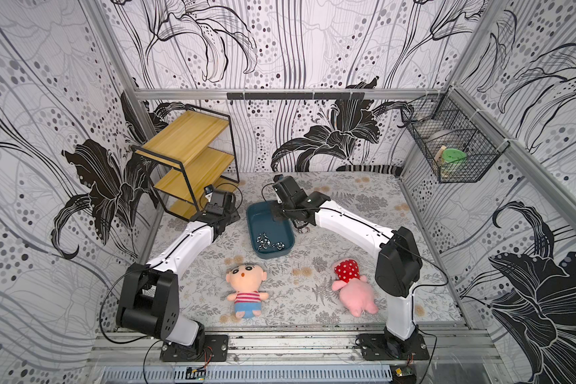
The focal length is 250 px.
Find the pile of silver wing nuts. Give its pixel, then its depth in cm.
(263, 242), 97.9 cm
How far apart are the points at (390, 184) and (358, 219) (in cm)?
74.2
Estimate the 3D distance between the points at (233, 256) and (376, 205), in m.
0.670
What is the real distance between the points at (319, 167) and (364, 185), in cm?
23.7
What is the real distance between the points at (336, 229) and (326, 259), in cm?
39.7
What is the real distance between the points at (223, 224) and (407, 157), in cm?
98.6
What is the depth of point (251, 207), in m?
1.028
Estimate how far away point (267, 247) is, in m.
0.965
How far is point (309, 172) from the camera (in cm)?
125.4
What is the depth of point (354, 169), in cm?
124.6
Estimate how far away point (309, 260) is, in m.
0.943
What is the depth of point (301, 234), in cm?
100.9
